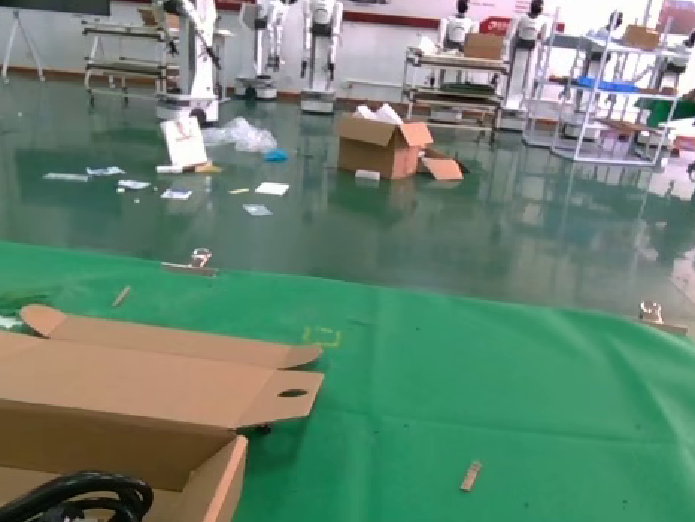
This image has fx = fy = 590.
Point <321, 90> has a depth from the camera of 19.0ft.
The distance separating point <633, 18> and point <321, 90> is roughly 9.4ft.
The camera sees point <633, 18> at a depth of 17.2ft.
